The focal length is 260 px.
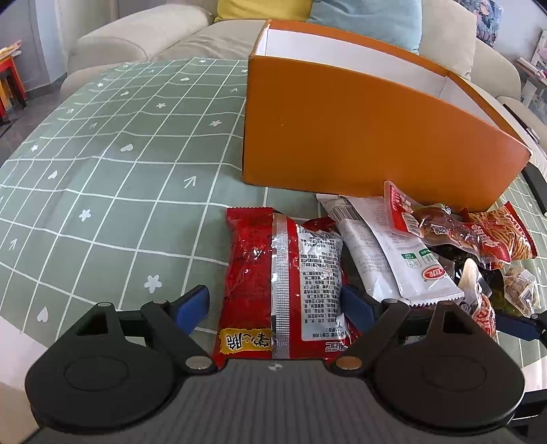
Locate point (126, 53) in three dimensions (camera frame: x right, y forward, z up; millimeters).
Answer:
(-384, 461, 455)

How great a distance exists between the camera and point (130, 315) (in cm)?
8.3

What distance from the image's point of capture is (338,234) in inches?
6.82

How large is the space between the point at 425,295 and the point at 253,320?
99 mm

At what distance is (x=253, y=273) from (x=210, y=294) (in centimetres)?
4.0

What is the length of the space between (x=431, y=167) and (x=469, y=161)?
0.04 m

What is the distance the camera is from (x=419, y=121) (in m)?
0.16

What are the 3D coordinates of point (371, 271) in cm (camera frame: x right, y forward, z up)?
(5.6, 14.0, -2.5)

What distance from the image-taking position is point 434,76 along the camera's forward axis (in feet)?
0.95

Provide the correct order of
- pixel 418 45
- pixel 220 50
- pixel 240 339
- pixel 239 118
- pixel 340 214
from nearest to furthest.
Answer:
pixel 240 339, pixel 340 214, pixel 239 118, pixel 220 50, pixel 418 45

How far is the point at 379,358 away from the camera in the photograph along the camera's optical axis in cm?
6.2

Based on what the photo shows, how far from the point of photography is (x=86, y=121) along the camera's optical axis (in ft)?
0.91

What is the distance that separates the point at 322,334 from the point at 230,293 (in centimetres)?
5.7

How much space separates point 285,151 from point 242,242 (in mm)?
83

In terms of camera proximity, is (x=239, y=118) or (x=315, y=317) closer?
(x=315, y=317)

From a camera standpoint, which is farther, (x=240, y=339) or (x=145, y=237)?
(x=145, y=237)

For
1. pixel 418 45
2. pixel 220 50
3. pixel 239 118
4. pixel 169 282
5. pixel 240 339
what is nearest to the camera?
pixel 240 339

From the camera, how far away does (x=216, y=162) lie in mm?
237

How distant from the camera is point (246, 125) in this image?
0.572ft

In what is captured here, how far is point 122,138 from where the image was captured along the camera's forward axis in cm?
25.5

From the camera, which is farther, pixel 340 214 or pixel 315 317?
pixel 340 214

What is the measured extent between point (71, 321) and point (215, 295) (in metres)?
0.12

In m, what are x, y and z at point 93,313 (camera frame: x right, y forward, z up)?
(-0.067, 0.073, -0.032)
